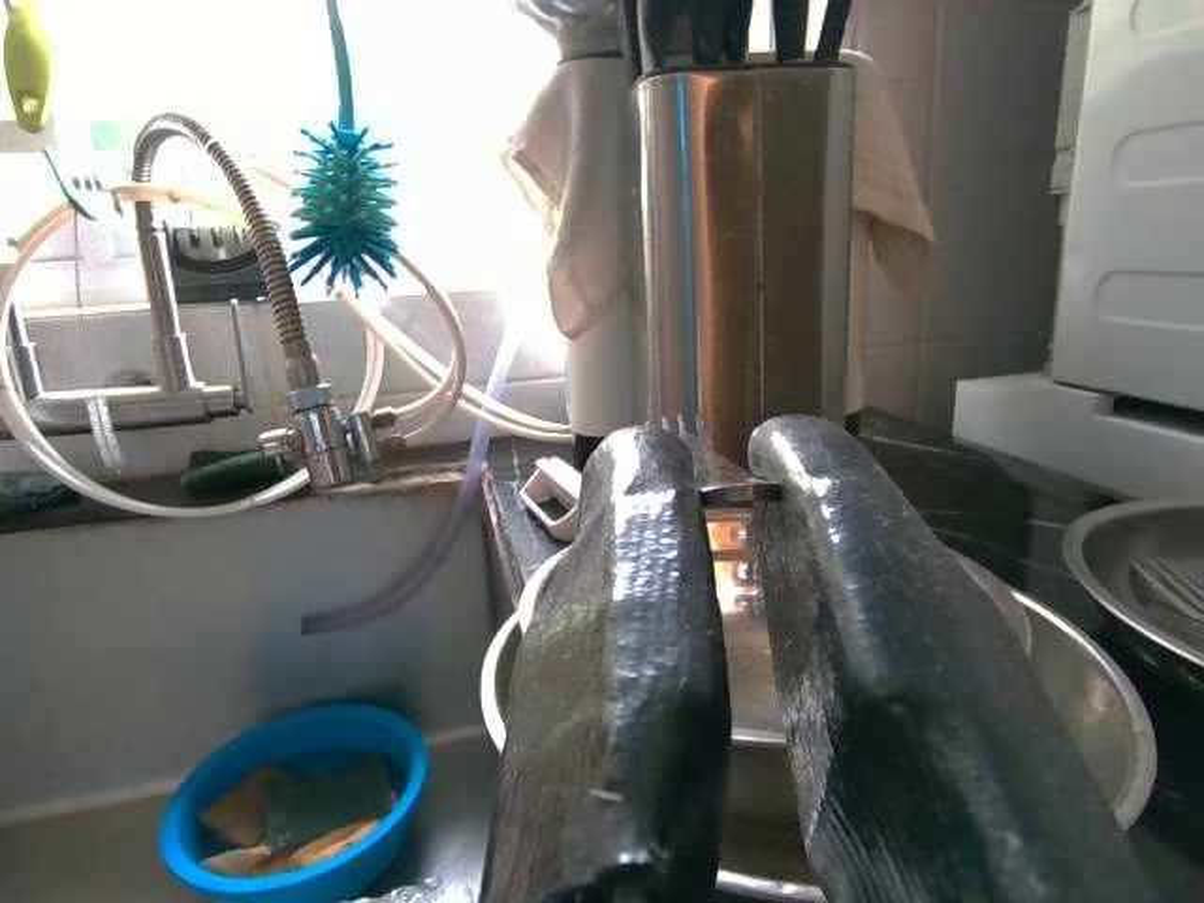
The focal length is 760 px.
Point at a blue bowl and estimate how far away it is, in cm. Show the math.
Position in the image: (328, 734)
Endpoints: (170, 803), (414, 803)
Size in pixels = 414 - 170 = 244 px
Real size ~ 16.4 cm
Distance from the camera = focal length * real size / size in pixels = 760 * 16.4 / 244 = 51.1 cm
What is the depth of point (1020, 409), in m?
0.540
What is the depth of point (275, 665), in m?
0.559
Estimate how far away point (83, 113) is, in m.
0.483
